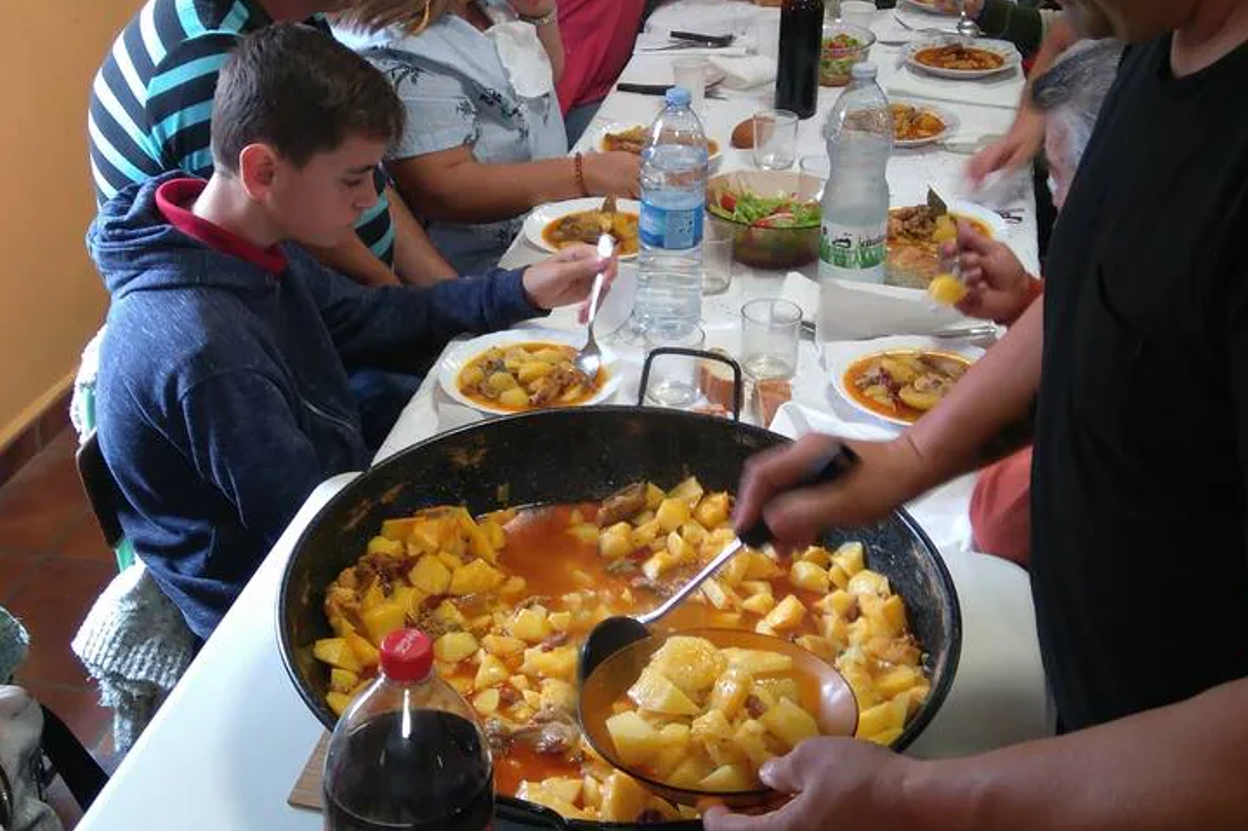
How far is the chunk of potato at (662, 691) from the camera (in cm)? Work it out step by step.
Opposite edges: (626, 691), (707, 698)
Actual span ≈ 5.9 cm
Span in the image = √((707 - 626)² + (698 - 691)²) = 81 px
Focal length ≈ 1480 px
Distance from the camera = focal length · actual span / span in the image = 1480 · 5.9 / 81 = 107.8 cm
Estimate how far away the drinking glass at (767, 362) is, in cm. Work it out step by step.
Opposite edges: (771, 297), (768, 427)
Actual span ≈ 16.0 cm
Span in the image = √((771 - 768)² + (427 - 297)²) = 130 px
Distance from the camera = focal length · actual span / span in the image = 1480 · 16.0 / 130 = 182.2 cm
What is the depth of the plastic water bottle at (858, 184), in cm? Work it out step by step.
Opposite edges: (860, 62), (849, 339)
Actual span ≈ 38.3 cm
Span in the image = √((860 - 849)² + (339 - 62)²) = 277 px
Distance from the camera = focal length · actual span / span in the image = 1480 · 38.3 / 277 = 204.6 cm
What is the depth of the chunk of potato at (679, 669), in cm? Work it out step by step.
Opposite edges: (645, 668), (721, 668)
Actual span ≈ 5.7 cm
Span in the image = 721 - 645 = 76 px
Distance from the camera = focal length · actual span / span in the image = 1480 · 5.7 / 76 = 111.0 cm
